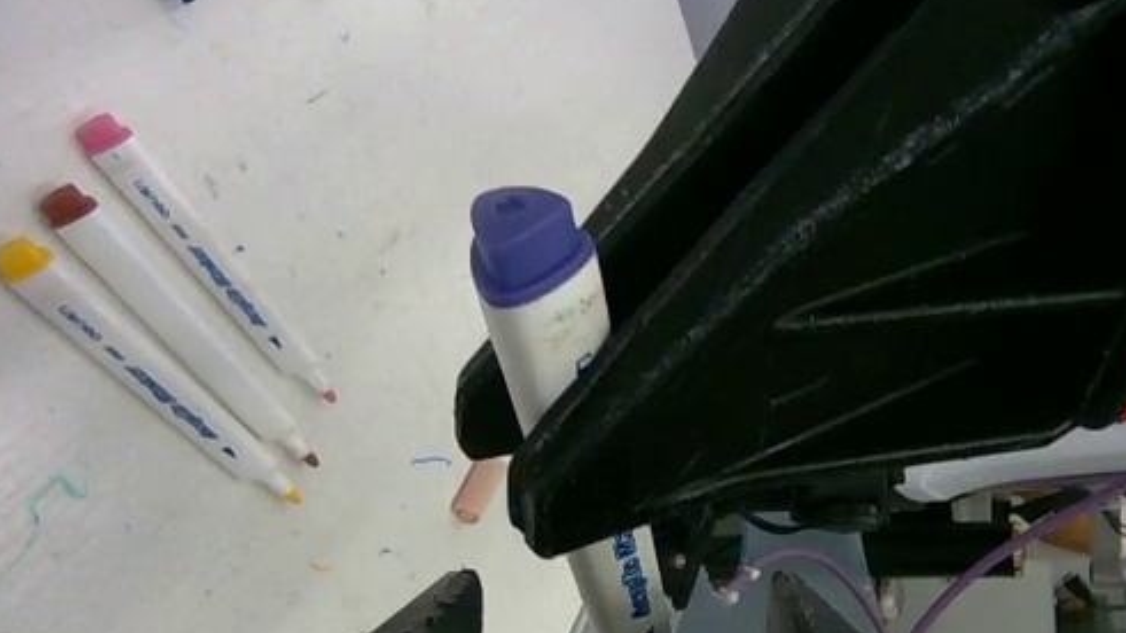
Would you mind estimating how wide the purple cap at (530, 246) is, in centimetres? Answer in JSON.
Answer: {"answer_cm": 1.1}
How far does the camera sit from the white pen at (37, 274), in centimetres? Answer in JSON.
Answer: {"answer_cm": 22.1}
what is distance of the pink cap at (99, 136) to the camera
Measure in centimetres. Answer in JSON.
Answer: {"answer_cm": 24.1}
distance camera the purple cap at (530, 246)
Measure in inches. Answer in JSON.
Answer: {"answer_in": 3.4}
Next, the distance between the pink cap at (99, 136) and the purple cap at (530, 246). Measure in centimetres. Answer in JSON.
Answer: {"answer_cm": 22.0}
